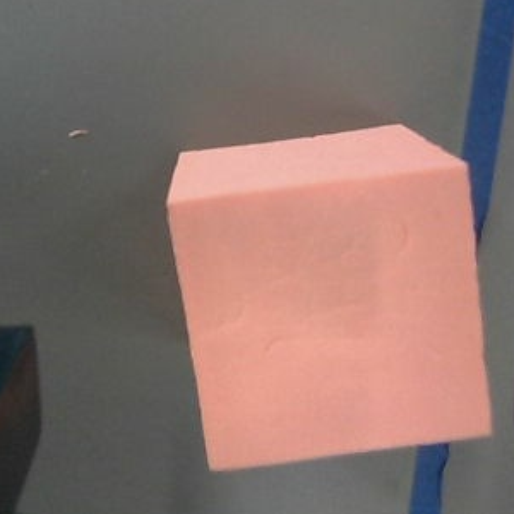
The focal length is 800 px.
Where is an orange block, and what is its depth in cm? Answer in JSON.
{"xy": [324, 249], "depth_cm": 12.1}
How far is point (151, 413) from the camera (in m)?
0.20
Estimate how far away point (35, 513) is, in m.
0.20
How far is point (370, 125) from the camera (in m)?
0.18
